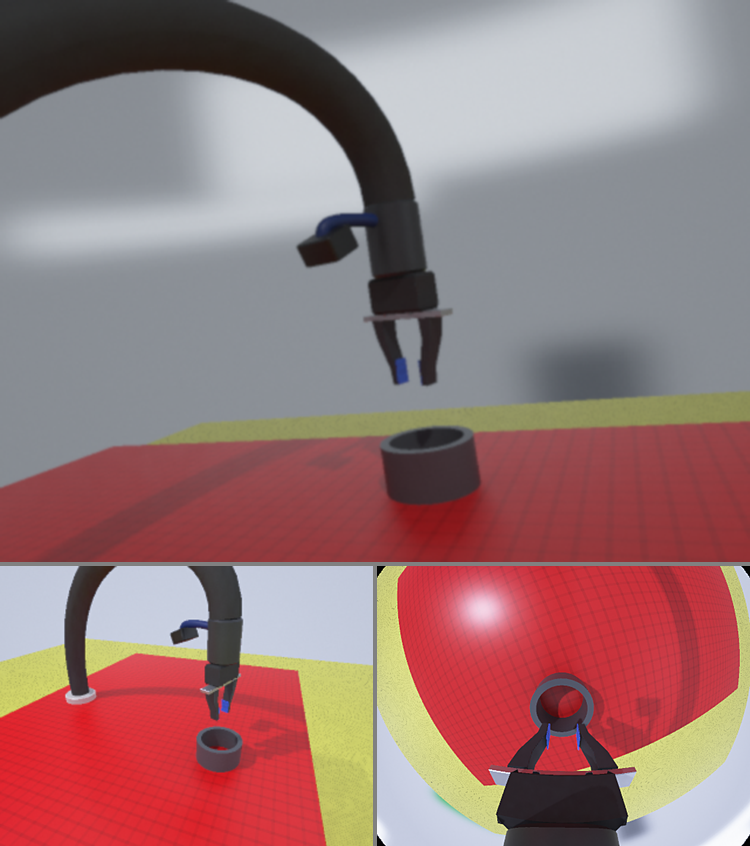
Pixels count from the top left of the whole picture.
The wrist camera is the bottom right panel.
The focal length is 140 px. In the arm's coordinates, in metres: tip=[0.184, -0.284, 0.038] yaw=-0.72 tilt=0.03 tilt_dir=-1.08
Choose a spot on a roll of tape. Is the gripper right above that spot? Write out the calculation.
Roll of tape: pixel (561, 723)
Spot straight below the gripper: (562, 697)
Offset right in the picture ≈ -0.001 m
Offset up in the picture ≈ -0.042 m
Picture right, in the arm's axes = (cos(yaw), sin(yaw)) = (cos(-0.72), sin(-0.72)) = (0.752, -0.659)
Picture up, in the arm's axes = (-sin(yaw), cos(yaw)) = (0.659, 0.752)
Move = offset right × picture right + offset up × picture up = -0.001 × (0.752, -0.659) + (-0.042) × (0.659, 0.752) = (-0.028, -0.031) m
Target = tip + move = (0.184, -0.284) + (-0.028, -0.031) = (0.156, -0.315) m
Distance to move = √((-0.028)² + (-0.031)²) = 0.042 m
Lined up (within 0.02 m)? 0.042 ≥ 0.02, so no
